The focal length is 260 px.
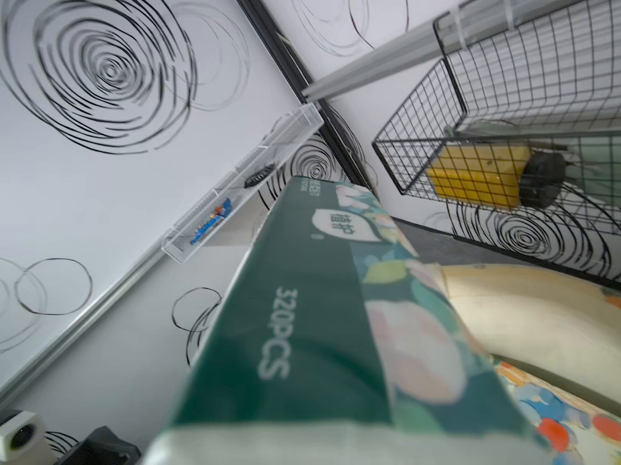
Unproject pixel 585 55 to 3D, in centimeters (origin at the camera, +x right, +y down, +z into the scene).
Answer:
(26.2, -15.7, 23.1)

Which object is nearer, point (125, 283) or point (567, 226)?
point (567, 226)

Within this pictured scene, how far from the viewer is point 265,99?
663 mm

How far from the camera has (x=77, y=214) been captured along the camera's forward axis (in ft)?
1.854

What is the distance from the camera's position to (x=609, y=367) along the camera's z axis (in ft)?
0.586

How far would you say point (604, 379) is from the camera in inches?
7.45

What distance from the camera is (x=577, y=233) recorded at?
397mm

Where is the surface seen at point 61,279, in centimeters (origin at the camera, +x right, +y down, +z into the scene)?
(-52.1, 9.3, 58.0)

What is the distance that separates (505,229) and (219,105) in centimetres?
68.3

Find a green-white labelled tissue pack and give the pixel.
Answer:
[315,322]

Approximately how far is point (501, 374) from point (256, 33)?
74.9 cm

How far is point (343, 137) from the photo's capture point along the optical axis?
744 mm

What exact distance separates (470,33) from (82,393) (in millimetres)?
983

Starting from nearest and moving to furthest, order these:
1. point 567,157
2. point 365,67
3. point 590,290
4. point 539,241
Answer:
point 590,290 → point 567,157 → point 365,67 → point 539,241

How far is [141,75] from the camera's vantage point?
0.556m

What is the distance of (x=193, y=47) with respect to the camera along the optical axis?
0.580m

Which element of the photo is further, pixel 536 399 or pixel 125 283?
pixel 125 283

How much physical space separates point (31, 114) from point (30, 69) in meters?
0.072
